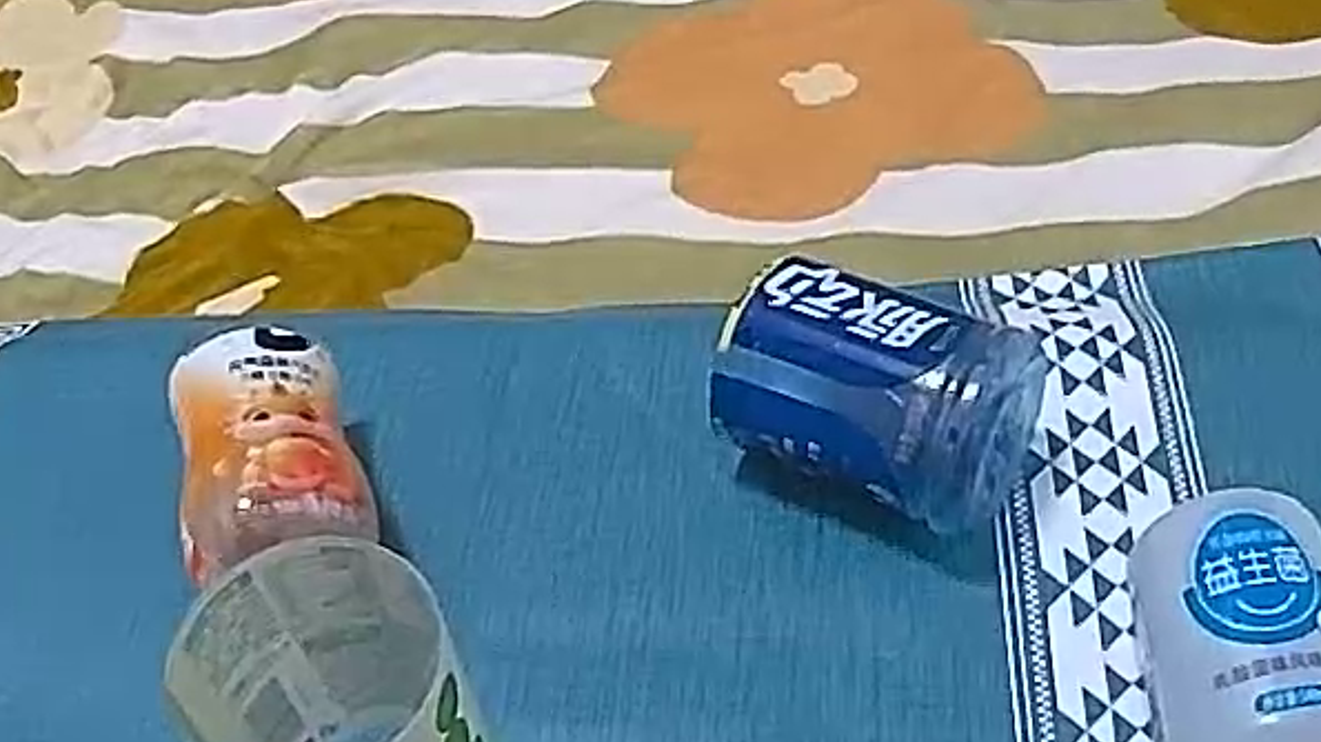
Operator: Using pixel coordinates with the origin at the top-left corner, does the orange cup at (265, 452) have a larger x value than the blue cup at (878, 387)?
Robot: no
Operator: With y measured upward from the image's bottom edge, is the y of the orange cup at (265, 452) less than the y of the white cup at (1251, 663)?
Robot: no
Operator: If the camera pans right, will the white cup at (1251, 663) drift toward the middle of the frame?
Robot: yes
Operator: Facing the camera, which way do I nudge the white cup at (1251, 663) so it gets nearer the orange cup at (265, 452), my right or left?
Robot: right
